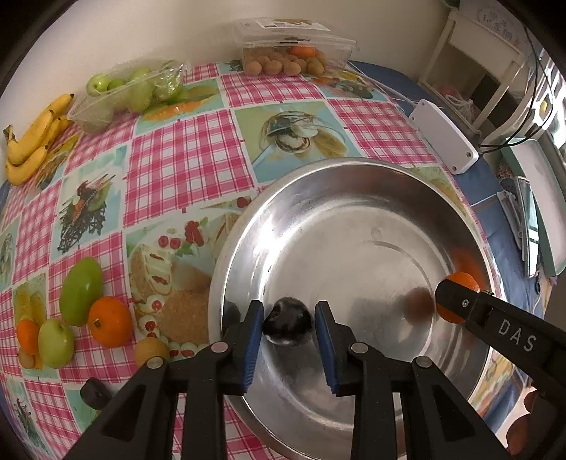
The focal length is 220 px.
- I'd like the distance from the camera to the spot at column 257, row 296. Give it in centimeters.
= 13.7
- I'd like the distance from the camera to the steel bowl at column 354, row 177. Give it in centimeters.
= 16.0
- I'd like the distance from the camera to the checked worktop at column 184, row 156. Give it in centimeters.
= 17.9
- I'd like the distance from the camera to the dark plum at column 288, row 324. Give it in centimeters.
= 10.9
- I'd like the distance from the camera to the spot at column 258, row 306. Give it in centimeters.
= 11.2
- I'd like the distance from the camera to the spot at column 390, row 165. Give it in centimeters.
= 15.8
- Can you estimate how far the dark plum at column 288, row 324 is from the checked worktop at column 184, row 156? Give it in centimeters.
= 17.7
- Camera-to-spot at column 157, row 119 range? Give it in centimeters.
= 19.6
